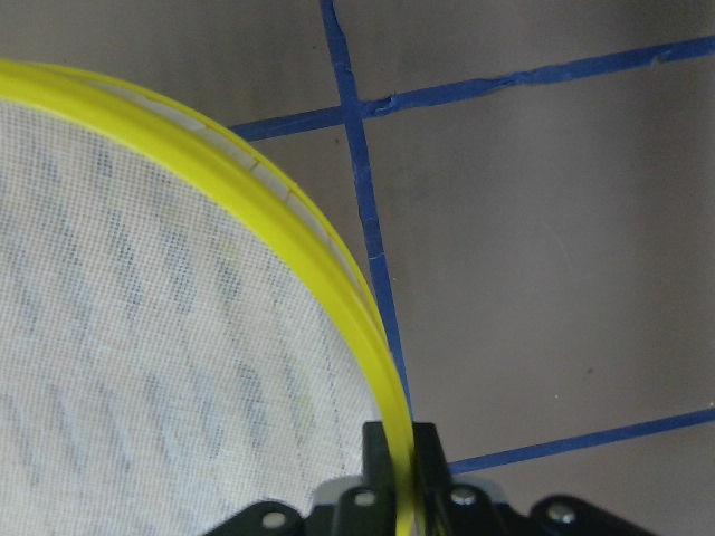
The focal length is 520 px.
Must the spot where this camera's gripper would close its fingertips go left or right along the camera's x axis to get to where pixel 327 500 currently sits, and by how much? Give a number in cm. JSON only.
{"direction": "left", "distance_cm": 1.9}

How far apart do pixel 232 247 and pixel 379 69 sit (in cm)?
17.2

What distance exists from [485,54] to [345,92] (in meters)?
0.080

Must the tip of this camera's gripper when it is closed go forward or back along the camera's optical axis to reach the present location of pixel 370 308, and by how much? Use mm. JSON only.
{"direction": "back", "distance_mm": 22}

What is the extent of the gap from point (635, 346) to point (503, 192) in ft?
0.455

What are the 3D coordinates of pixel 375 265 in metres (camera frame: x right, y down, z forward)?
(0.010, -0.002, 0.312)

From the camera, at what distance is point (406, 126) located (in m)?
0.294

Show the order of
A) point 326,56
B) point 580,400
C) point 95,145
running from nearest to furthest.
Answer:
point 95,145, point 326,56, point 580,400

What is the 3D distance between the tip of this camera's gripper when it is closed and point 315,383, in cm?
3.4

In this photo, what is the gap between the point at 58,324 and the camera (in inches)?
6.63

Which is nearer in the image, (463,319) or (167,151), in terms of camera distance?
(167,151)

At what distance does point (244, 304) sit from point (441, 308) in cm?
18.3

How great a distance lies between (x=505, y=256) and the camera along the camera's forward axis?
1.039 ft

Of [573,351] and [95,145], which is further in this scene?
[573,351]

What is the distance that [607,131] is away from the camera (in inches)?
11.90

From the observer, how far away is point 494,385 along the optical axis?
338 millimetres

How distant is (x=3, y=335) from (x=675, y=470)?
1.347ft

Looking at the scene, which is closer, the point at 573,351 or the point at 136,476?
the point at 136,476

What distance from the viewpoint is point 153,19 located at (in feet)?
0.888

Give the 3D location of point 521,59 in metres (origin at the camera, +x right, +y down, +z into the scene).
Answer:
(0.090, -0.116, 0.289)

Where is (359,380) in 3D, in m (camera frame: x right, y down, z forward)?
(0.000, 0.034, 0.158)

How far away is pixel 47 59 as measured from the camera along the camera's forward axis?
0.272 metres

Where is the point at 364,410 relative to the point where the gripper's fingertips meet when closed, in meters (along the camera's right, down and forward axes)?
(-0.010, -0.014, 0.001)

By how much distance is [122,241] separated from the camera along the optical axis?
0.158 meters

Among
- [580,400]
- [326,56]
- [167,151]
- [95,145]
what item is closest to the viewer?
[167,151]

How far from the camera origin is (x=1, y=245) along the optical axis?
0.158 metres

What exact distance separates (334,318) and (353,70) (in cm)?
20.3
